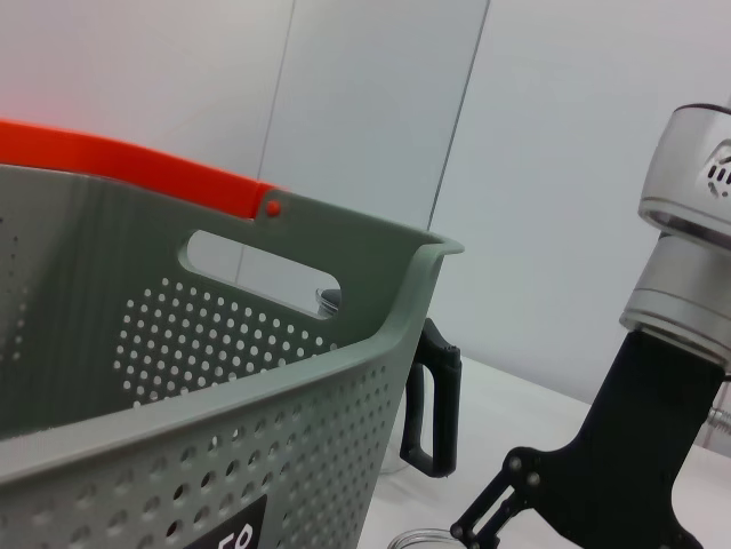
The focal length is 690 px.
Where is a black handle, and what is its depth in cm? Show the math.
Position in the image: (438, 355)
Endpoints: (426, 474), (439, 333)
Span in pixels = sqrt((439 - 426)**2 + (474 - 333)**2) = 142 px
Real span ~ 10.0 cm
Depth = focal length * real span / span in pixels = 690 * 10.0 / 142 = 48.6 cm
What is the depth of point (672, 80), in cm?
80.2
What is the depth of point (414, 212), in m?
0.908
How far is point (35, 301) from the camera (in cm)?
41.8
